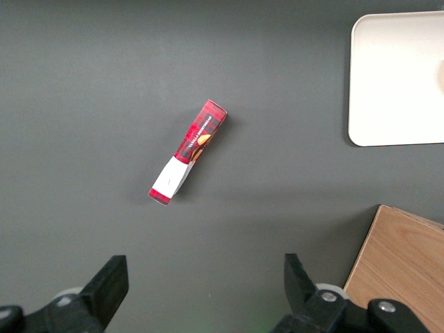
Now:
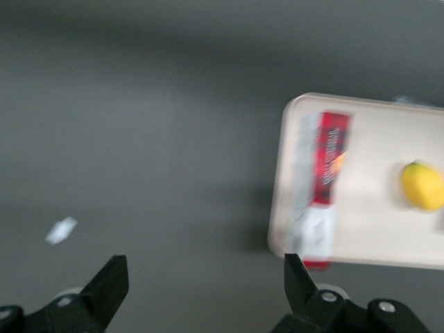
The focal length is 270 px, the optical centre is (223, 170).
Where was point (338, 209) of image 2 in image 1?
[395, 104]
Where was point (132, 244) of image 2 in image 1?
[243, 153]
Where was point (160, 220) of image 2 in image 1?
[262, 132]
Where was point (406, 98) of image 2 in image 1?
out of view
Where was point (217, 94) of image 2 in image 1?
[295, 27]
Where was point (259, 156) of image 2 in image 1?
[332, 71]
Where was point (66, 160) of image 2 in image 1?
[188, 96]
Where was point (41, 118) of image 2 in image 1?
[166, 66]
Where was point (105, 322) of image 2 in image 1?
on the gripper
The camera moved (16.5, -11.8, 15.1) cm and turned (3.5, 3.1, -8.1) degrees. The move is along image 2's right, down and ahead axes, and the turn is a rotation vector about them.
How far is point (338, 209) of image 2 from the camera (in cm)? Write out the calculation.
Same point in image 1: (395, 104)
Lens distortion: small
Without the rotation = (395, 104) rotated by (-3.5, -3.1, 8.1) degrees = (380, 146)
Parallax in y = 146 − 209 = -63 px
Pixels from centre = 146 − 170 = -24 px
Depth = (focal length × move down − pixels from centre × move ahead) ÷ parallax = (270 × (-11.8) − (-24) × 15.1) ÷ (-63) = (-3186 − (-362.4)) ÷ (-63) = -2823.6 ÷ (-63) = 44.8 cm
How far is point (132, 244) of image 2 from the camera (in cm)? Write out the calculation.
Same point in image 1: (243, 153)
Lens distortion: small
Without the rotation = (243, 153) rotated by (-3.5, -3.1, 8.1) degrees = (229, 171)
Parallax in x = 229 − 132 = 97 px
Pixels from centre = 229 − 223 = 6 px
Depth = (focal length × move right − pixels from centre × move ahead) ÷ parallax = (270 × 16.5 − 6 × 15.1) ÷ 97 = (4455 − 90.6) ÷ 97 = 4364.4 ÷ 97 = 45.0 cm
